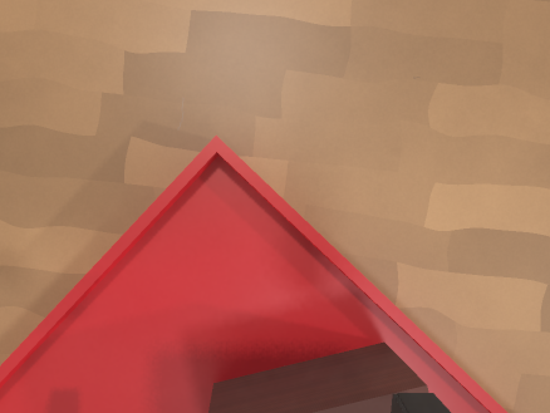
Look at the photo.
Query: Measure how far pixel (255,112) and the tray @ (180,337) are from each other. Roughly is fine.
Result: Roughly 3 inches.
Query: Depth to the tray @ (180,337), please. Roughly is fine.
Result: Roughly 6 inches.
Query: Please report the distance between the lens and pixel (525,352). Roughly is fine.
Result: Roughly 7 inches.
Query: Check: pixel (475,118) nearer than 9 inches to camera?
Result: Yes.
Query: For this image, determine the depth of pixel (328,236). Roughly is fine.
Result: Roughly 7 inches.
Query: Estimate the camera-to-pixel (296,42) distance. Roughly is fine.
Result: Roughly 7 inches.
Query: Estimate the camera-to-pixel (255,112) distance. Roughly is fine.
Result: Roughly 7 inches.
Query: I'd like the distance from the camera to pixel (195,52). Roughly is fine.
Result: Roughly 7 inches.
